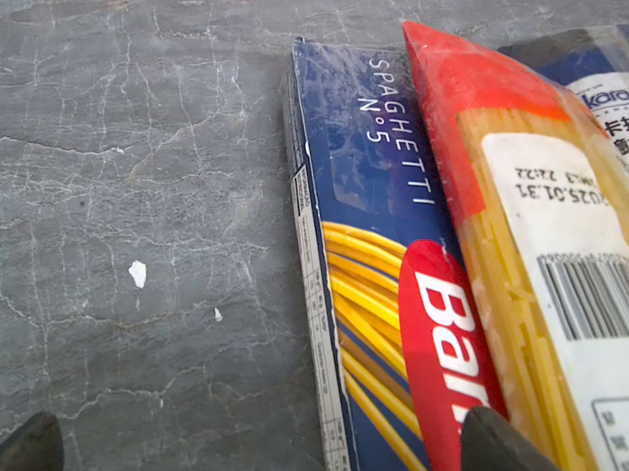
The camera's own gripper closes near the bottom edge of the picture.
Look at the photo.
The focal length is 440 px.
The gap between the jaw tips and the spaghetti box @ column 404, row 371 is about 4.4 cm.
